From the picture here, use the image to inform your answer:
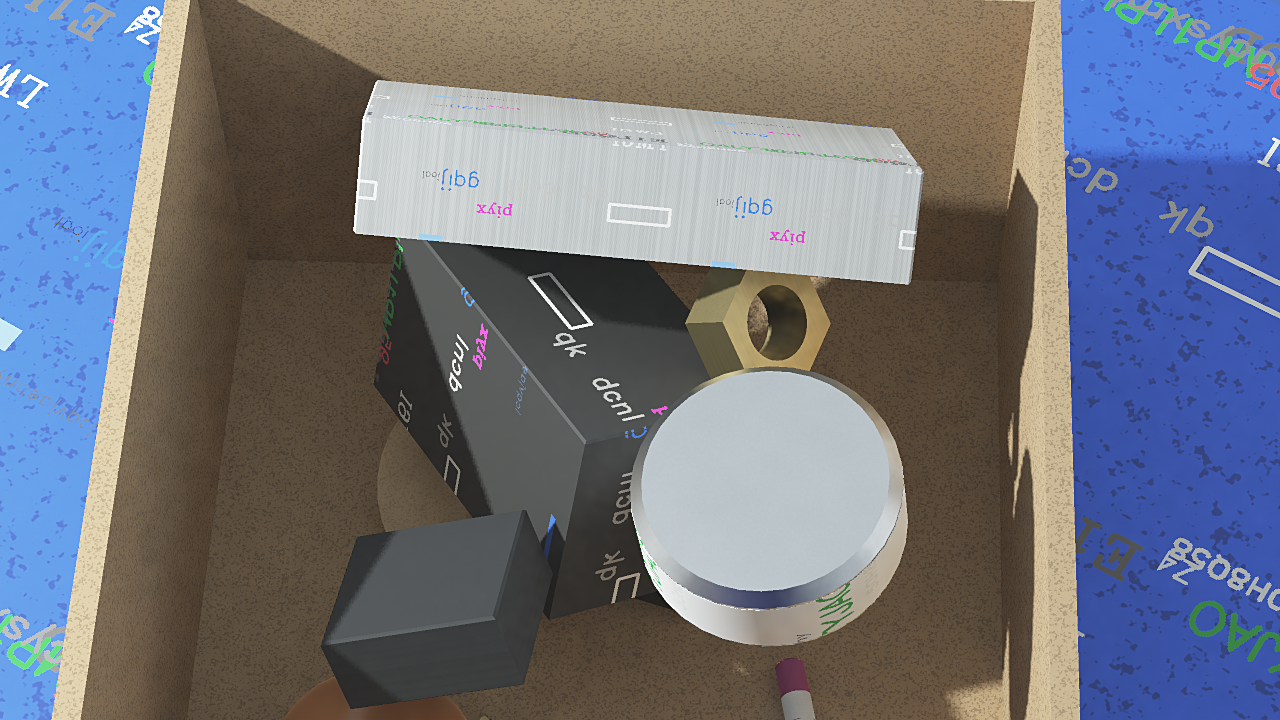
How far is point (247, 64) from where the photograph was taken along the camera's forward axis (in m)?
1.17

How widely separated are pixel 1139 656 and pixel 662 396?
0.21 m

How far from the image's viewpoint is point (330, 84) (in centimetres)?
118.0

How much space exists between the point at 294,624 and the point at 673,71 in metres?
0.24

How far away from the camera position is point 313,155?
47.88 inches

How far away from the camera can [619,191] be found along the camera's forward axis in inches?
41.71

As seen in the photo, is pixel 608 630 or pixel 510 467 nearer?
pixel 510 467

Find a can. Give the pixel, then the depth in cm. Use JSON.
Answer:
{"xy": [770, 506], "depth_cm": 103.3}

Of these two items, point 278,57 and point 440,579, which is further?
point 278,57

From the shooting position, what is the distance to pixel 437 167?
3.464 feet

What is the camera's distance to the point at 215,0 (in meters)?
1.14

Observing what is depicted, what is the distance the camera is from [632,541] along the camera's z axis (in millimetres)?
1102

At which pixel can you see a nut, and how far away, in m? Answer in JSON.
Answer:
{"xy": [728, 315], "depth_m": 1.074}

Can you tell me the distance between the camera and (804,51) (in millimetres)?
1152

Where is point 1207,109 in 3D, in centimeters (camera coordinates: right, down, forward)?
(22.1, -9.8, 131.1)

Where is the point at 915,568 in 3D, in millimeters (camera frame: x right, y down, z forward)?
(98, 74, 1198)

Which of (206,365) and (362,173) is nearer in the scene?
(362,173)

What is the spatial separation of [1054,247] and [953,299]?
0.629 feet

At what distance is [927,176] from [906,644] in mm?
169
